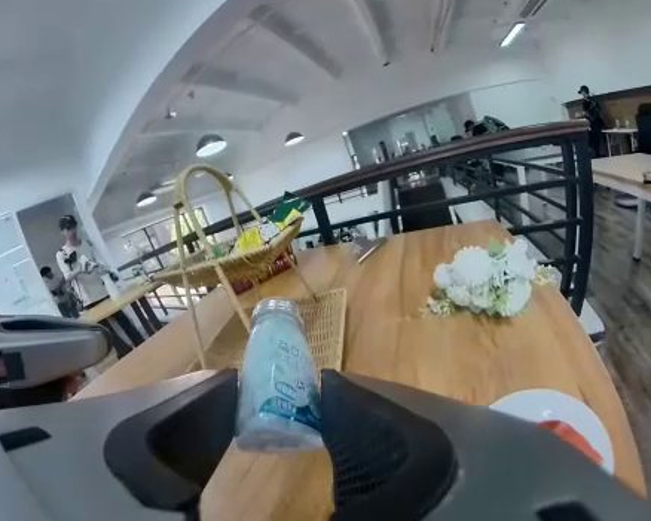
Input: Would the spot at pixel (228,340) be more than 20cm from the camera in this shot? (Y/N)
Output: Y.
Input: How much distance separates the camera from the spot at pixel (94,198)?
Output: 214cm.
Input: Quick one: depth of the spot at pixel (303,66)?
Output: 373cm.
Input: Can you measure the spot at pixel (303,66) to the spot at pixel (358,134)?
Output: 216cm.
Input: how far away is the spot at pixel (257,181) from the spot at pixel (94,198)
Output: 449cm.
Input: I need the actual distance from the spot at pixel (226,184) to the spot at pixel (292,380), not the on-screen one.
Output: 33cm.
